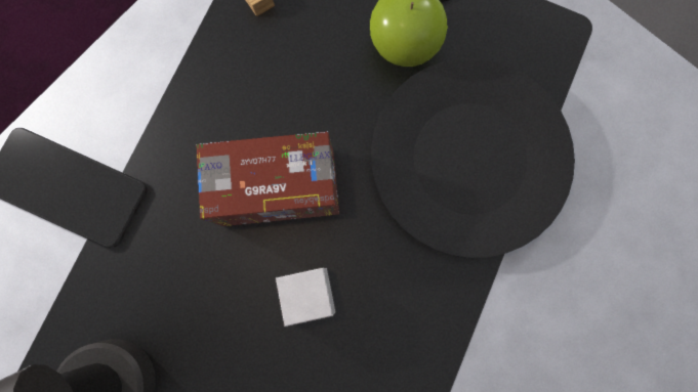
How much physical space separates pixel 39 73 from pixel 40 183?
525mm

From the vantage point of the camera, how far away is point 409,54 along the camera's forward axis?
19.66 inches

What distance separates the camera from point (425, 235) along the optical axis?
0.506m

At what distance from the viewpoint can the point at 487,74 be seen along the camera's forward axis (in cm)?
53.1

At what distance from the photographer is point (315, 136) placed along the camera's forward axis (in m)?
0.467

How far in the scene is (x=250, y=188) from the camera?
46.2 centimetres

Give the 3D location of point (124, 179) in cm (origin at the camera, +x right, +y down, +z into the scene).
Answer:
(-23.0, -1.7, 53.4)

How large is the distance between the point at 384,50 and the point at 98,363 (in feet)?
1.320

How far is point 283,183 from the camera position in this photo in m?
0.461

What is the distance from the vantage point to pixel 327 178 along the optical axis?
460 millimetres

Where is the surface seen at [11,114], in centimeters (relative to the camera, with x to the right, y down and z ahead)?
(-61.7, -15.1, 96.8)

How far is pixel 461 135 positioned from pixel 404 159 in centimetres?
6.7

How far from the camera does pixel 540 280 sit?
1.679 ft

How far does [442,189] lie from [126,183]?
1.068 ft

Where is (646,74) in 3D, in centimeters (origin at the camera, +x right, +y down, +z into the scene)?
(32.8, -13.5, 54.1)

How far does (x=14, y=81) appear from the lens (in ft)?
3.023

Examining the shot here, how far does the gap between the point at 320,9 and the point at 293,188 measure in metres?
0.227

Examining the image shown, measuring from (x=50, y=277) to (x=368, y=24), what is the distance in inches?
16.70
